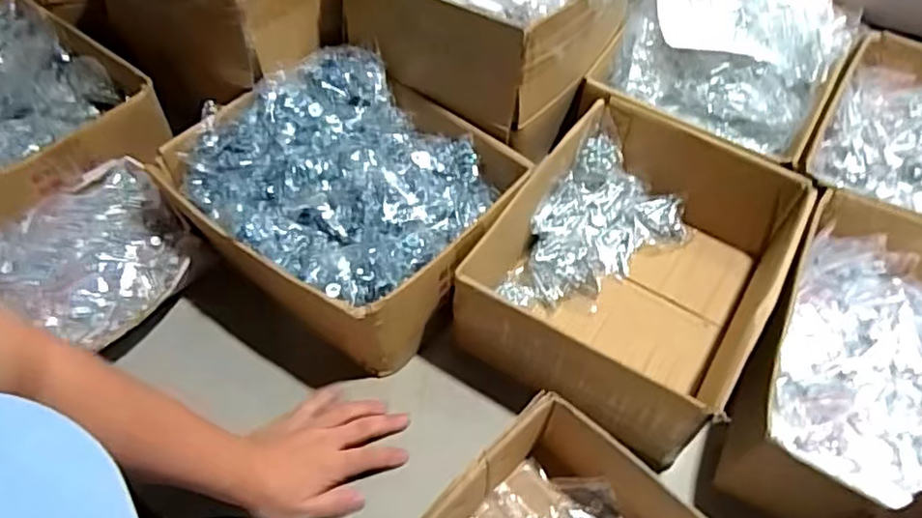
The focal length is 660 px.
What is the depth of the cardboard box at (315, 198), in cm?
71.3
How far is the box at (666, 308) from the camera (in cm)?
69.2
